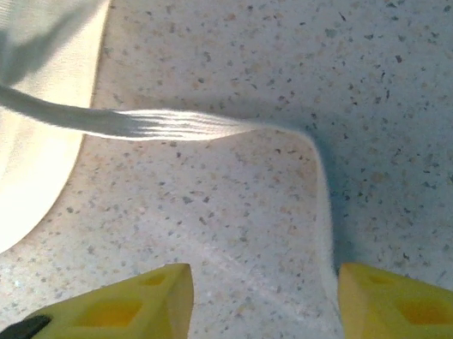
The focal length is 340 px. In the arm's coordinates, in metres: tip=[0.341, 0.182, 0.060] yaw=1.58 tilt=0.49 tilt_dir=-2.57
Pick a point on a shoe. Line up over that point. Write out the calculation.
Shoe: at (36, 75)
Spot straight below the gripper: (297, 232)
Error right in the image ≈ -0.103 m
Error up in the image ≈ 0.067 m
Image right, in the arm's axes = (cos(yaw), sin(yaw)) = (cos(1.58), sin(1.58)) = (-0.009, 1.000)
Image up, in the arm's axes = (-sin(yaw), cos(yaw)) = (-1.000, -0.009)
Move = error right · image right + error up · image up = -0.103 · (-0.009, 1.000) + 0.067 · (-1.000, -0.009) = (-0.066, -0.104) m
Goal = tip + move = (0.341, 0.182) + (-0.066, -0.104) = (0.275, 0.078) m
Distance to move = √((-0.066)² + (-0.104)²) = 0.123 m
Lined up before the move (within 0.02 m)? 0.123 ≥ 0.02, so no
